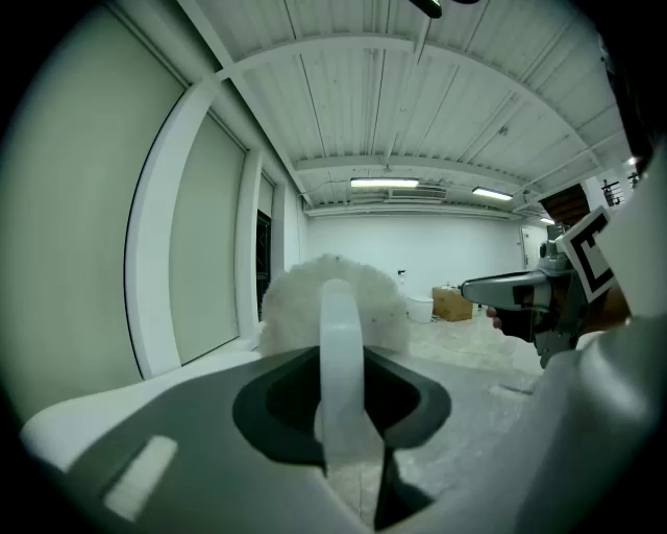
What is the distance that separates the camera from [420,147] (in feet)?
5.74

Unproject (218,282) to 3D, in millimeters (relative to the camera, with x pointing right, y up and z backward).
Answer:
(-1005, -125, -1171)

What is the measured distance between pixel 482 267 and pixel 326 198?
4127mm

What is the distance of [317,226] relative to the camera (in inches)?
138.19

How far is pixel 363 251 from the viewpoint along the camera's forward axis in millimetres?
3403

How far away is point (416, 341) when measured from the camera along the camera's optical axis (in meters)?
1.98

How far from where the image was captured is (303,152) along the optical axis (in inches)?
76.59

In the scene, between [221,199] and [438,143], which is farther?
[438,143]

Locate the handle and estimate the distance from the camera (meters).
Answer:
(341, 355), 0.077 meters

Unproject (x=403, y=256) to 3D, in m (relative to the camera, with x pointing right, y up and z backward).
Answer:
(1.516, 0.256, -3.309)

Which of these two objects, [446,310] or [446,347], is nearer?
[446,347]

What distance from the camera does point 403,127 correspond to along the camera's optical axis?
146.4 cm

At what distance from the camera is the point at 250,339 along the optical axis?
4.358 ft

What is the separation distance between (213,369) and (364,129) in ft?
8.99

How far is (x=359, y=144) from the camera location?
1.82 metres

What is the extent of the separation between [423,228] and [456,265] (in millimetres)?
1184

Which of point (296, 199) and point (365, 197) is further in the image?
point (365, 197)

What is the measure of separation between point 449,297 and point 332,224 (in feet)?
9.46
